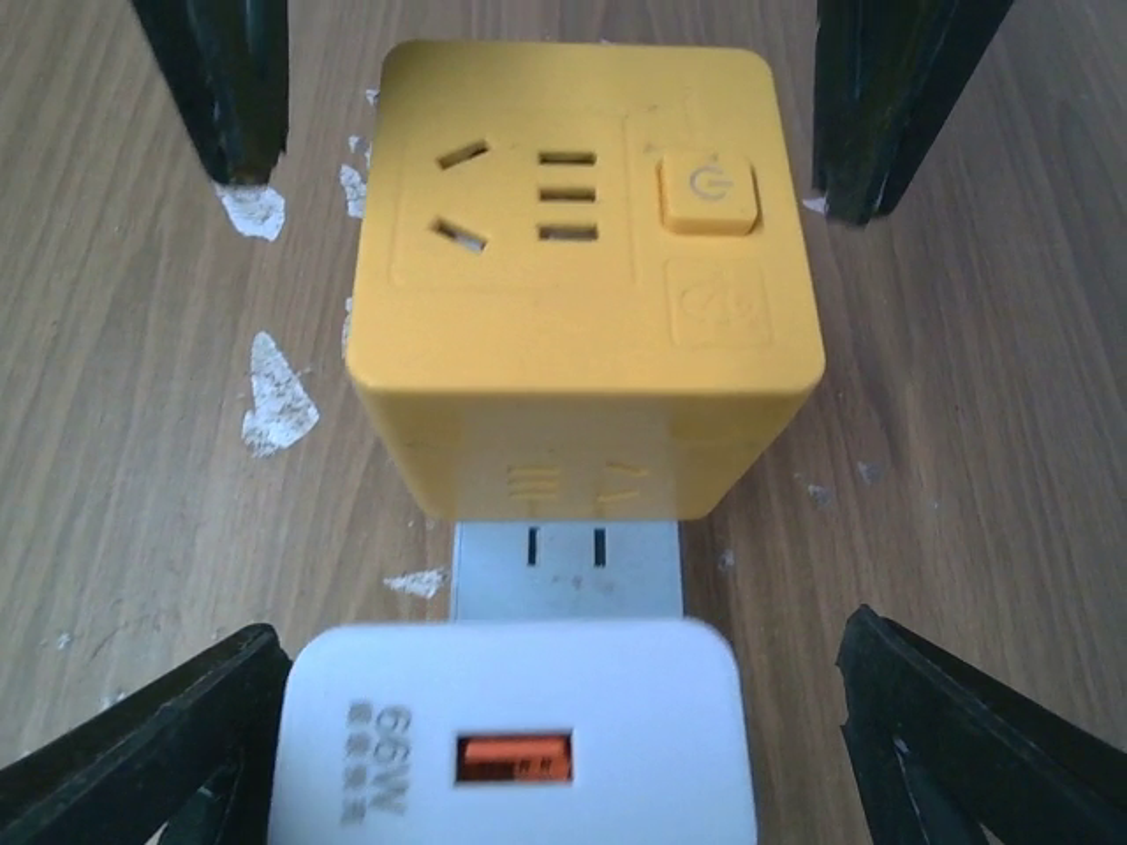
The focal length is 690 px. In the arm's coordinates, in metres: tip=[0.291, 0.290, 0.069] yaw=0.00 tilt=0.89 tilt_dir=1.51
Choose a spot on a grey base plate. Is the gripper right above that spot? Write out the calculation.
Grey base plate: at (567, 564)
Spot straight below the gripper: (569, 661)
Gap right in the image ≈ 0.002 m
Gap up in the image ≈ 0.020 m
Image right, in the arm's axes = (cos(yaw), sin(yaw)) = (cos(0.00), sin(0.00)) = (1.000, 0.000)
Image up, in the arm's axes = (-sin(yaw), cos(yaw)) = (0.000, 1.000)
Move = gap right * image right + gap up * image up = 0.002 * (1.000, 0.000) + 0.020 * (0.000, 1.000) = (0.002, 0.020) m
Target = tip + move = (0.291, 0.290) + (0.002, 0.020) = (0.293, 0.310) m
Length of the move = sqrt(0.002^2 + 0.020^2) = 0.02010 m
Lined up (within 0.02 m)? 0.02010 >= 0.02, so no
